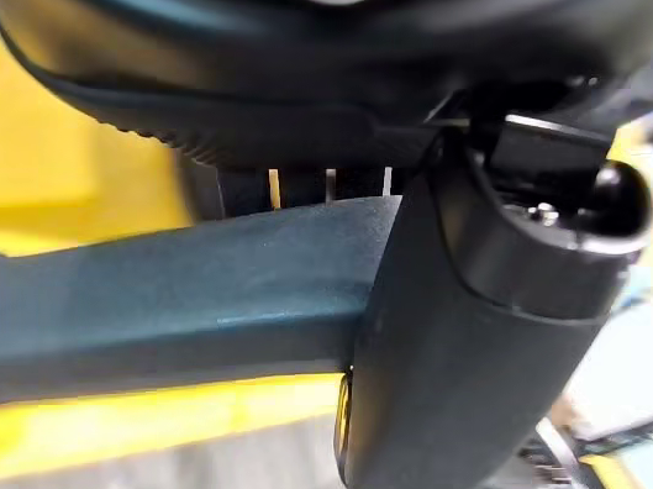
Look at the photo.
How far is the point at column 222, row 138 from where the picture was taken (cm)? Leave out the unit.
6.7

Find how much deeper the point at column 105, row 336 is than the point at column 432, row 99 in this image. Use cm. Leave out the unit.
3.6

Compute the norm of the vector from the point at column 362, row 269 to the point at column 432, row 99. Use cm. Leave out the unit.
4.3

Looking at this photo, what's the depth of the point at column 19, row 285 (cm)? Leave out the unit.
9.6

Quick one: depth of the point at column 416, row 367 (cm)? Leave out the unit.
6.9

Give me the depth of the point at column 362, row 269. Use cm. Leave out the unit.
8.8

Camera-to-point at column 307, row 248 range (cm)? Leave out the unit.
9.5

